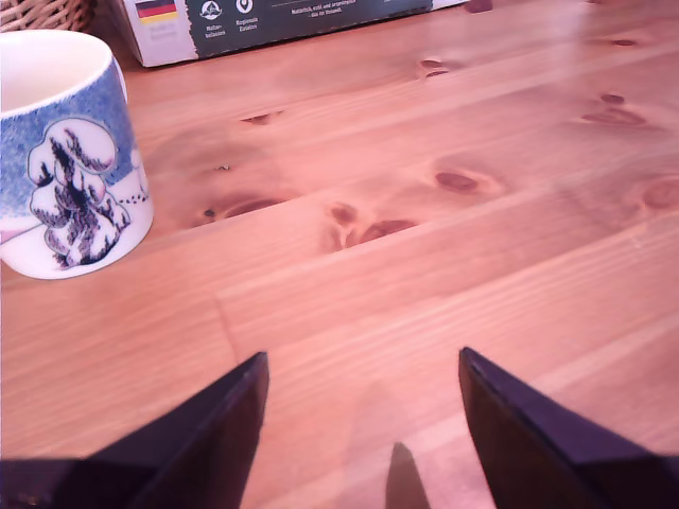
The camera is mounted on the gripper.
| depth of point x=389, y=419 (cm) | 17 |
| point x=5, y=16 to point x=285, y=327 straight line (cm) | 28 |
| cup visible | YES |
